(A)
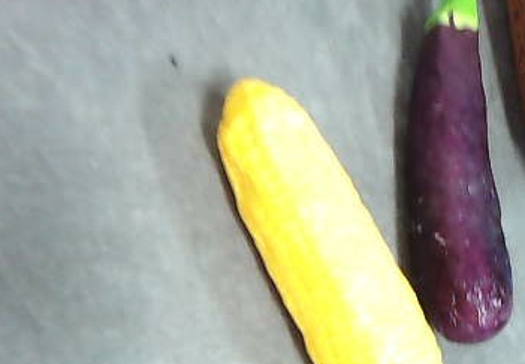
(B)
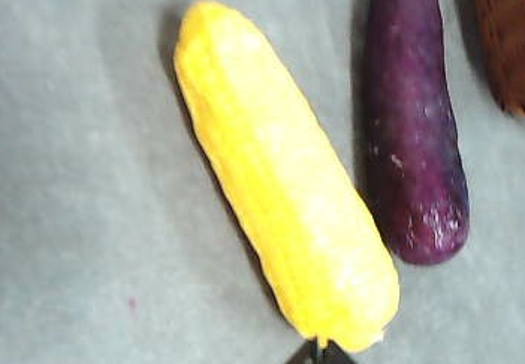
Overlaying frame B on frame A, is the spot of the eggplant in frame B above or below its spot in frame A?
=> Above.
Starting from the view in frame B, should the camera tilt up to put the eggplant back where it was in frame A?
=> Yes.
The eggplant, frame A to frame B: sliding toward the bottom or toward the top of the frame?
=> Toward the top.
